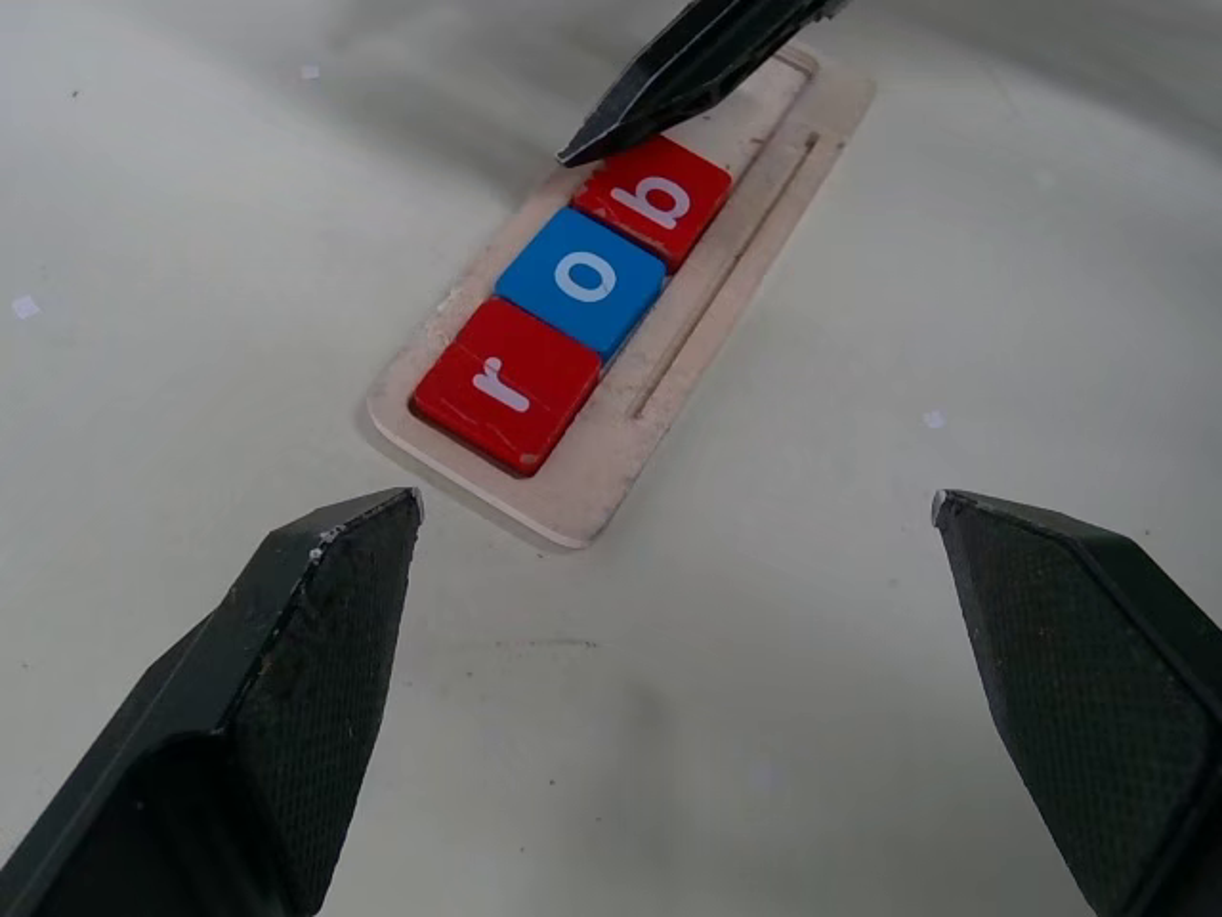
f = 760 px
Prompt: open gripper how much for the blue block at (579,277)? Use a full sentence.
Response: The blue block at (579,277) measures 3.2 centimetres across.

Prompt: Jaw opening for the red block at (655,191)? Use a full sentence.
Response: The width across the red block at (655,191) works out to 3.0 centimetres.

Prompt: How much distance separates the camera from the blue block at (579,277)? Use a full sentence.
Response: The blue block at (579,277) appears at a camera distance of 17.7 centimetres.

